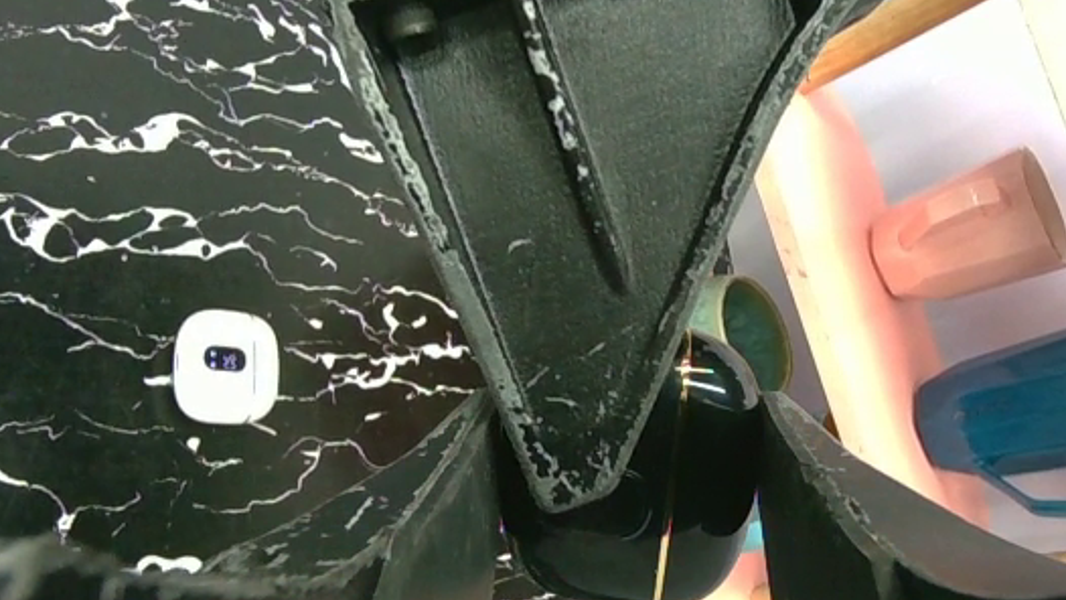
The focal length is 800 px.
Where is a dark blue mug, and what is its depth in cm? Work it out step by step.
Location: (1030, 406)
Edge pixels: (1000, 351), (1051, 516)
Span in the image = √((1051 - 1000)² + (516 - 351)²) = 173 px
Actual span ≈ 10.1 cm
Depth = focal length · actual span / span in the image = 800 · 10.1 / 173 = 46.7 cm
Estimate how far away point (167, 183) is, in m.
0.390
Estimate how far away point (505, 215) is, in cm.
11.2
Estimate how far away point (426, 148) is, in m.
0.109
